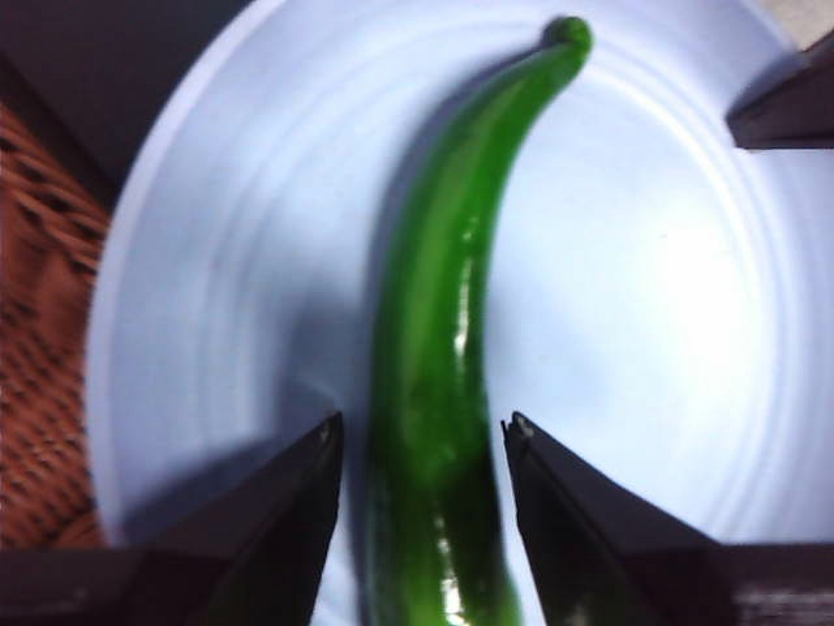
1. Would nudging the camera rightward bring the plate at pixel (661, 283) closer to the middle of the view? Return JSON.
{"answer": "yes"}
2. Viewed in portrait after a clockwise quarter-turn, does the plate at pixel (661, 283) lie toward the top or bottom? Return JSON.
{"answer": "bottom"}
